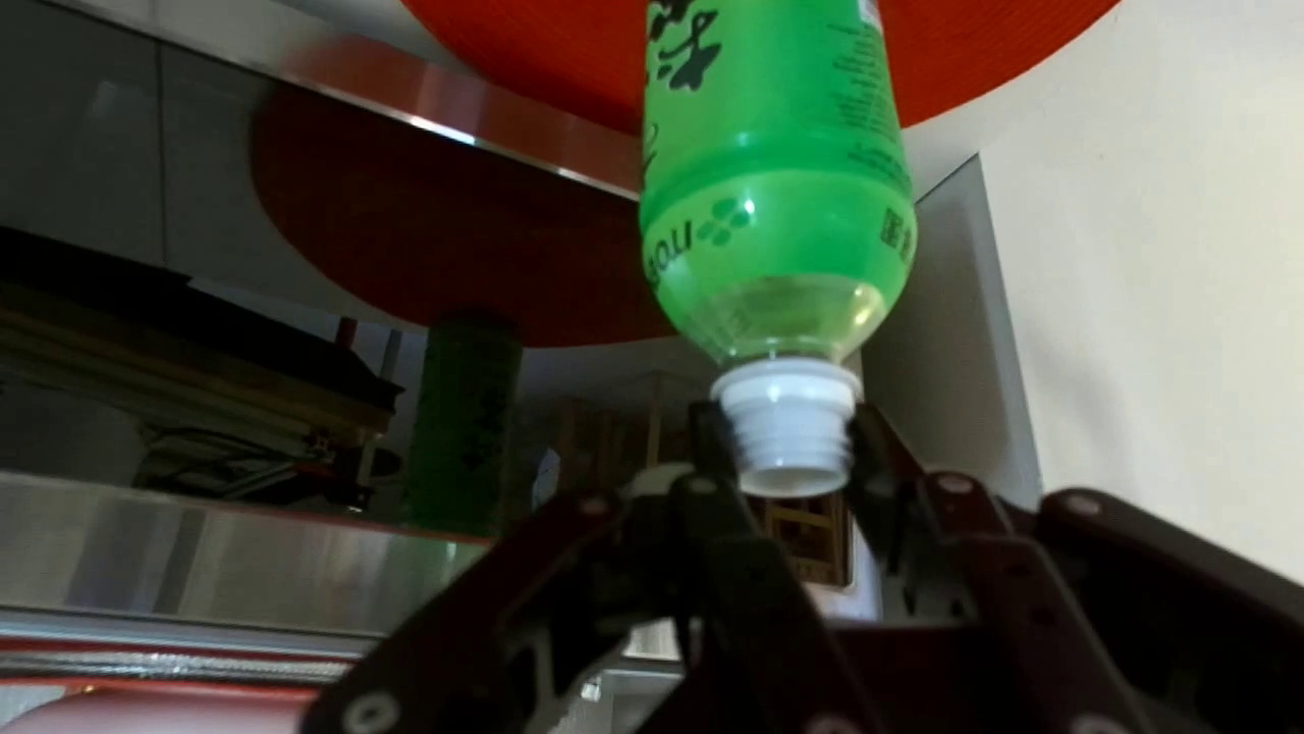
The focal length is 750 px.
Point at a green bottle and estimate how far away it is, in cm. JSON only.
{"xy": [779, 134], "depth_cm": 15.5}
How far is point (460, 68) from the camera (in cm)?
42.2
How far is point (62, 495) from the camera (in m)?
0.249
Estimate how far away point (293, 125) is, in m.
0.350
